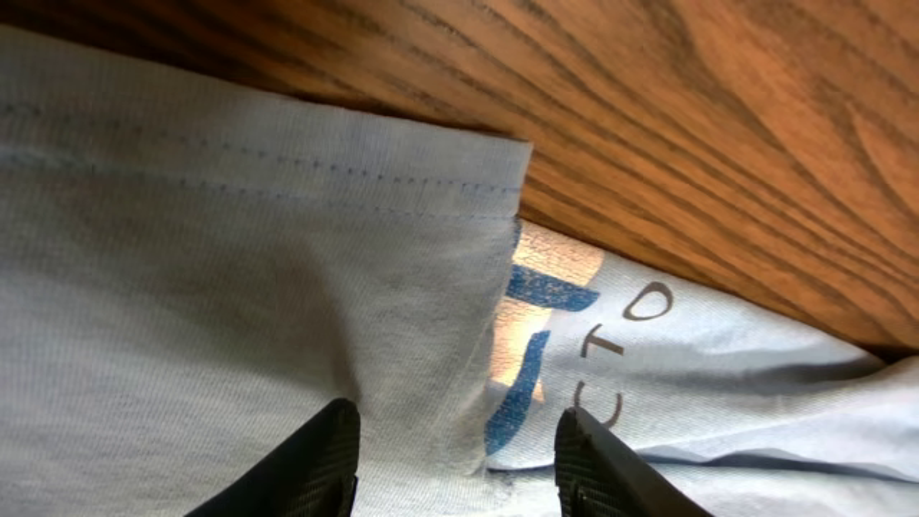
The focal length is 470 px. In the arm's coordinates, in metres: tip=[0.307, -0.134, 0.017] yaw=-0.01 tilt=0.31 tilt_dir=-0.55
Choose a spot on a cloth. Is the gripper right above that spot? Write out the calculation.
Cloth: pixel (260, 270)
Where the gripper would land: (442, 378)
Error right in the image ≈ -0.031 m
Error up in the image ≈ 0.033 m
Image right, in the arm's axes = (cos(yaw), sin(yaw)) = (cos(-0.01), sin(-0.01)) = (1.000, -0.010)
Image up, in the arm's axes = (-sin(yaw), cos(yaw)) = (0.010, 1.000)
Move = error right · image right + error up · image up = -0.031 · (1.000, -0.010) + 0.033 · (0.010, 1.000) = (-0.031, 0.033) m
Goal = tip + move = (0.307, -0.134) + (-0.031, 0.033) = (0.276, -0.101) m
Distance to move = √((-0.031)² + 0.033²) = 0.045 m
Lined up (within 0.02 m)? 0.045 ≥ 0.02, so no
